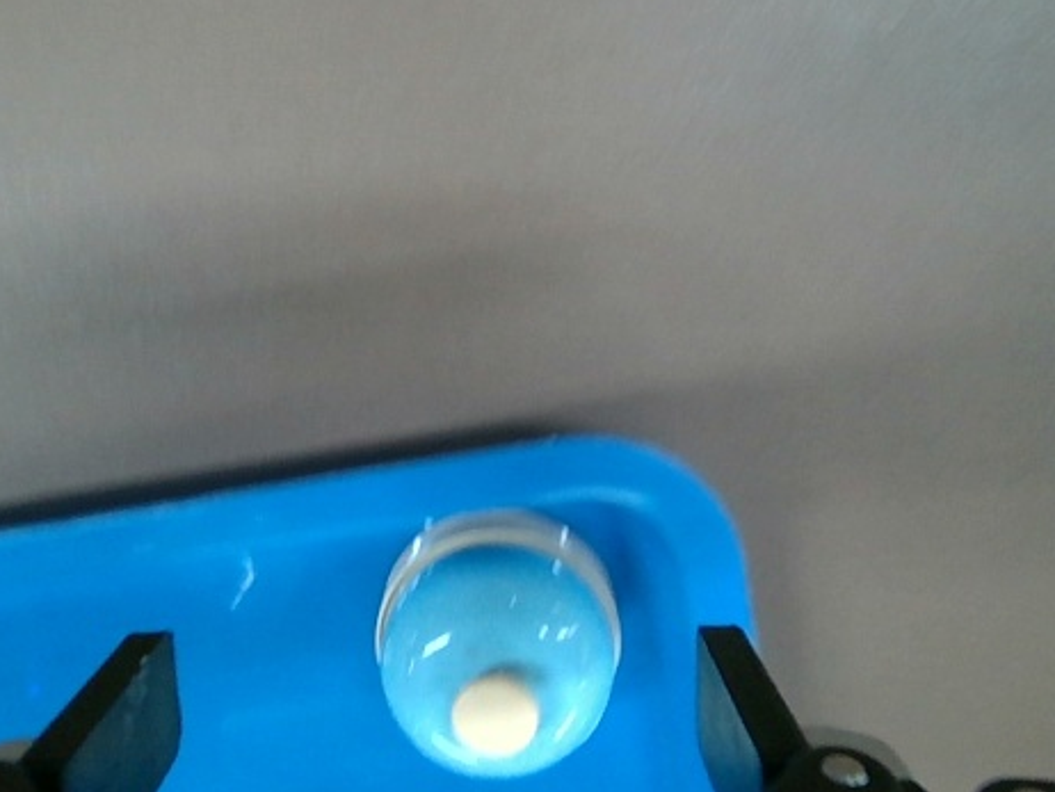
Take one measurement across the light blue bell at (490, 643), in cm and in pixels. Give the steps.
Real size: about 6.0 cm
Opposite edges: (375, 643), (619, 643)
Size in pixels = 619 - 375 = 244 px
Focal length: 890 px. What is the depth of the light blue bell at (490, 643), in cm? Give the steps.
Depth = focal length * real size / size in pixels = 890 * 6.0 / 244 = 21.9 cm
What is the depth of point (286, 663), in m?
0.246
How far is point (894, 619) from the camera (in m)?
0.239
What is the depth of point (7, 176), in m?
0.226
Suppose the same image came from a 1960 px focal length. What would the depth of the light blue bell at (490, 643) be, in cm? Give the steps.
Depth = focal length * real size / size in pixels = 1960 * 6.0 / 244 = 48.2 cm
